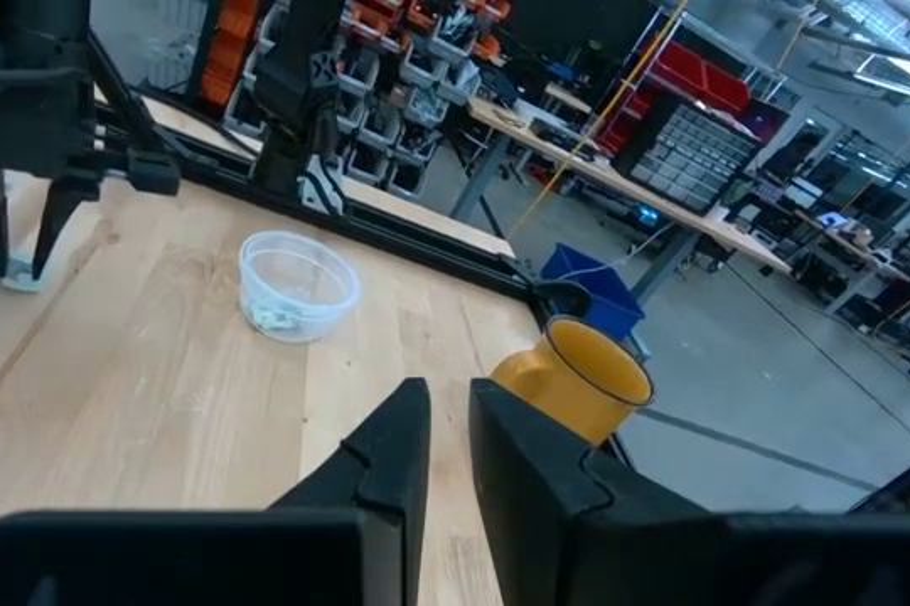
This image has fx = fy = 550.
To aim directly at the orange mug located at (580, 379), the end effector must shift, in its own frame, down.
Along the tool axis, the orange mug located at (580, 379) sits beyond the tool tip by 0.30 metres.
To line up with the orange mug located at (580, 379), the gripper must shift right.
